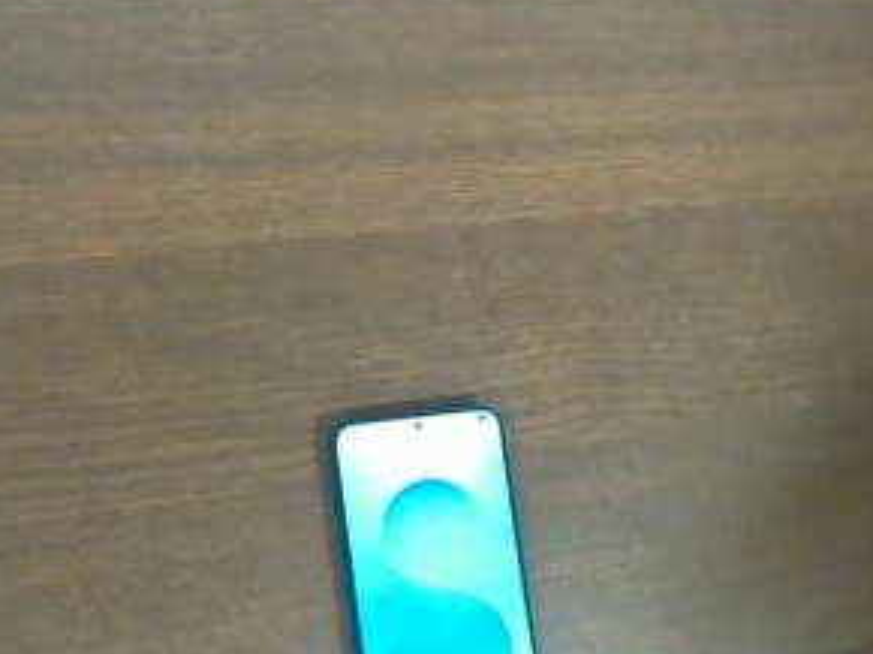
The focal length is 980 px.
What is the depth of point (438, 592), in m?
0.410
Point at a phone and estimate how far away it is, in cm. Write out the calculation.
Location: (428, 516)
Edge pixels: (352, 617), (528, 594)
Size in pixels = √((528 - 352)² + (617 - 594)²) = 177 px
Physical size ≈ 7.6 cm
Distance from the camera = focal length · physical size / size in pixels = 980 · 7.6 / 177 = 42.1 cm
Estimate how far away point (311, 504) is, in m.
0.412
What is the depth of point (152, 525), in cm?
39.4
